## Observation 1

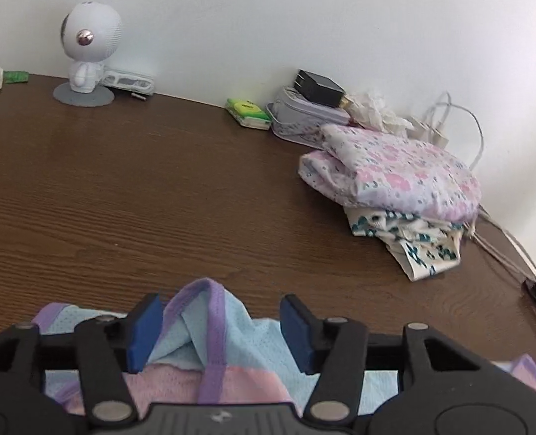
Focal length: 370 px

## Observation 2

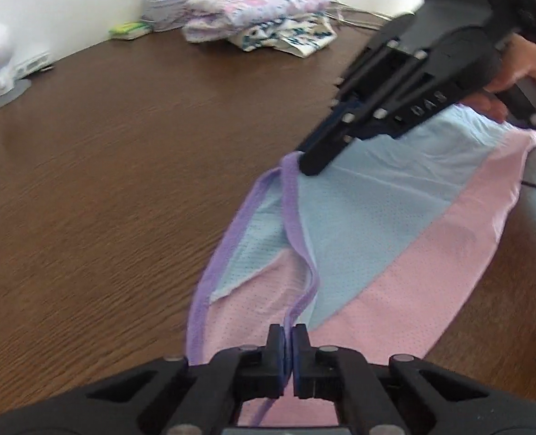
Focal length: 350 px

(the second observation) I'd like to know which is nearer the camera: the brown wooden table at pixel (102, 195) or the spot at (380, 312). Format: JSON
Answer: {"value": "spot at (380, 312)"}
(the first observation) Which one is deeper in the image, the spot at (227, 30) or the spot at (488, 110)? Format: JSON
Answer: {"value": "spot at (488, 110)"}
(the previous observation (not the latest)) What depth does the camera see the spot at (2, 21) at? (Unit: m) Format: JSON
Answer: {"value_m": 0.394}
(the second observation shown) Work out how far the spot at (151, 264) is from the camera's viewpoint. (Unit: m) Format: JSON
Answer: {"value_m": 0.215}
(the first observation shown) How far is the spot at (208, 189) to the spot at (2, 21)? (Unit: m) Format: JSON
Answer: {"value_m": 0.433}
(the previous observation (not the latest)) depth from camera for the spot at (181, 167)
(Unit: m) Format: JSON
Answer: {"value_m": 0.381}
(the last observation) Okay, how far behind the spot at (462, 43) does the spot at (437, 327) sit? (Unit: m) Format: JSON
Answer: {"value_m": 0.032}
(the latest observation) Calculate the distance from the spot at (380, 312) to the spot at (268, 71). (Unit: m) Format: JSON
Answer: {"value_m": 0.326}
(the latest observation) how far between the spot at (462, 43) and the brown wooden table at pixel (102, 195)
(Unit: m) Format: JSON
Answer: {"value_m": 0.274}
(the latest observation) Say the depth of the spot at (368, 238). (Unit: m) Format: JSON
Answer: {"value_m": 0.228}
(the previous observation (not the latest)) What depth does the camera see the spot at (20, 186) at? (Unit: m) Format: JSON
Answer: {"value_m": 0.268}
